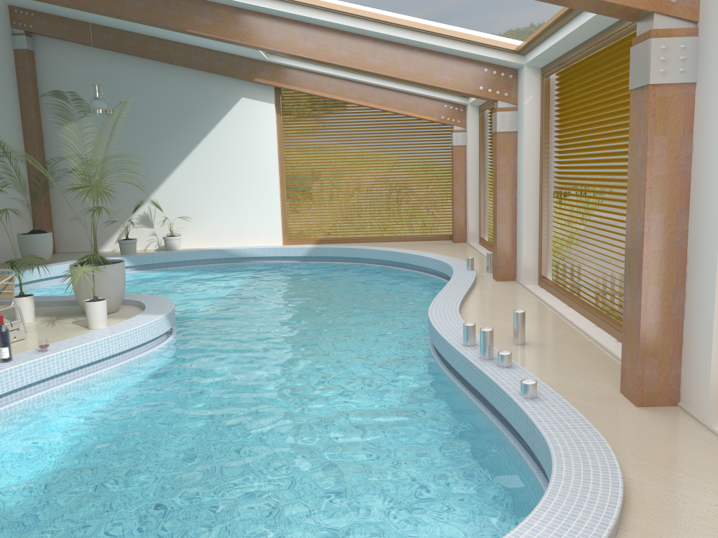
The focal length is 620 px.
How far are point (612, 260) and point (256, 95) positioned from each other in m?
10.4

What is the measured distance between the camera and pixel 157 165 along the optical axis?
14438 mm

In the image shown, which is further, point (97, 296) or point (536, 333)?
point (97, 296)

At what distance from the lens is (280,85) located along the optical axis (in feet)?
45.2

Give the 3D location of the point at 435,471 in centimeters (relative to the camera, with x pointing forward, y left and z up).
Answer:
(407, -50, -133)

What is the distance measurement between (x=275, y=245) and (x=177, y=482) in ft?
35.6

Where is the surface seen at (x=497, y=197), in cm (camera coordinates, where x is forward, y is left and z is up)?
(913, -203, 106)

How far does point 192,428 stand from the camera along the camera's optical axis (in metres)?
4.89

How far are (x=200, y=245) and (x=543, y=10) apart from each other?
11.5 m

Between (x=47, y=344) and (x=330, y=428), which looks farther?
(x=47, y=344)

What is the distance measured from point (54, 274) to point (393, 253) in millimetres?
6614

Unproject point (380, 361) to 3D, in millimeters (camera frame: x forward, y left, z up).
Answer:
(6461, -222, -958)

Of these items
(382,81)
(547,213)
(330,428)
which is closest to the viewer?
(330,428)

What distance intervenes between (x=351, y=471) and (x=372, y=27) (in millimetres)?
6333

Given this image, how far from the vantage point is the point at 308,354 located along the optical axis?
22.2 feet

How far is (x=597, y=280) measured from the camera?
17.4 m

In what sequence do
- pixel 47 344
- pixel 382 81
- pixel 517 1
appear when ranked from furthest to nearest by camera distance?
1. pixel 517 1
2. pixel 382 81
3. pixel 47 344

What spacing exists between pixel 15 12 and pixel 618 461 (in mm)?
15176

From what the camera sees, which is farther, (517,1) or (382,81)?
(517,1)

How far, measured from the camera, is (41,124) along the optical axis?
14.3 m

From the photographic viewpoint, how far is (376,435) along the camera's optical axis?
4650 millimetres

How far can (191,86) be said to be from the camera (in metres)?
14.1

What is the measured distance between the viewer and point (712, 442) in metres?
3.79
